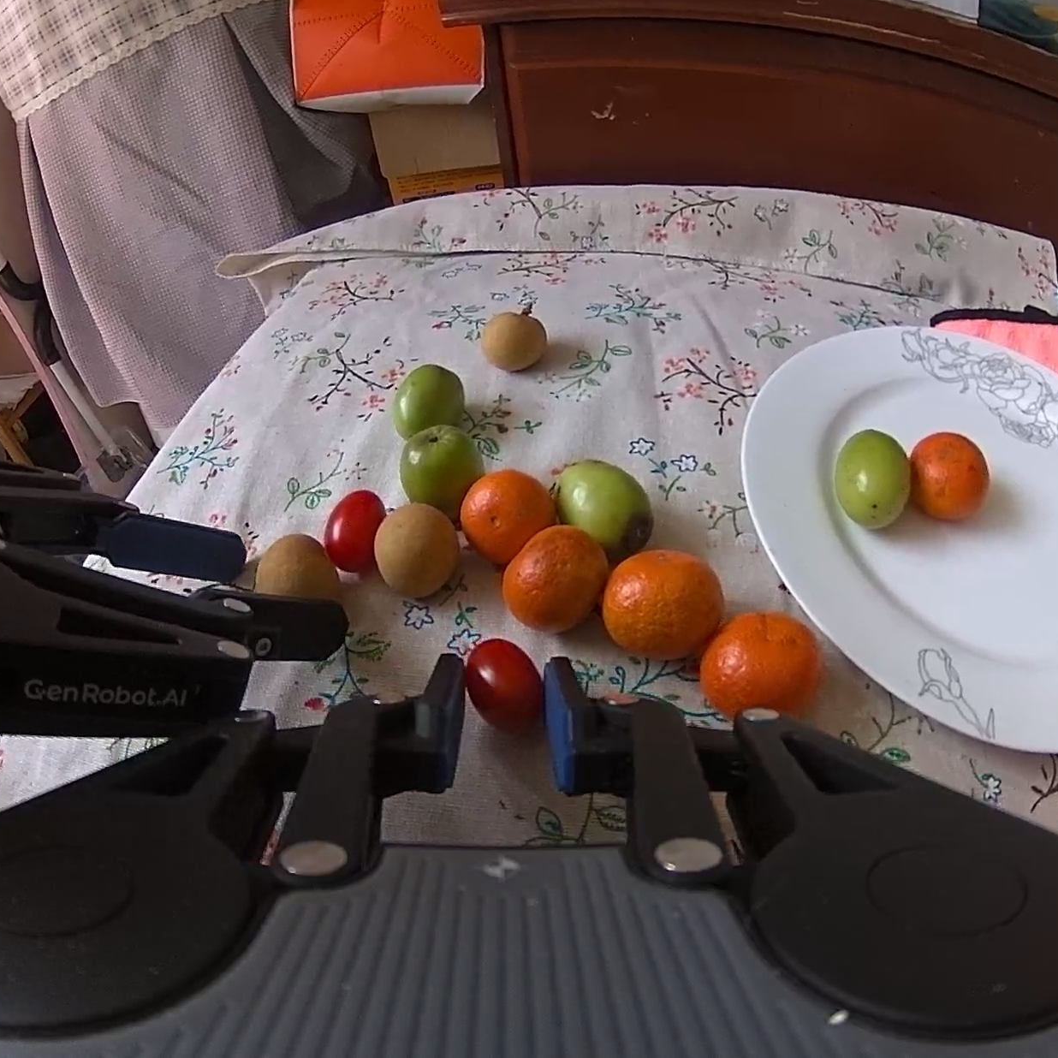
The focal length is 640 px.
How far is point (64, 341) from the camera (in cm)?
57.9
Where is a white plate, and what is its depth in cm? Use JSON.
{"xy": [981, 613], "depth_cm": 15.9}
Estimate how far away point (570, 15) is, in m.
0.285
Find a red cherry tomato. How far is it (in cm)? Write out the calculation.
Pixel: (504, 686)
Endpoints: (504, 638), (504, 729)
Size in the image = 729 − 638 = 91 px
Physical size ≈ 2.0 cm
Depth = focal length × physical size ÷ size in the image = 640 × 2.0 ÷ 91 = 14.1 cm
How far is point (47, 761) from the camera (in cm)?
17.2
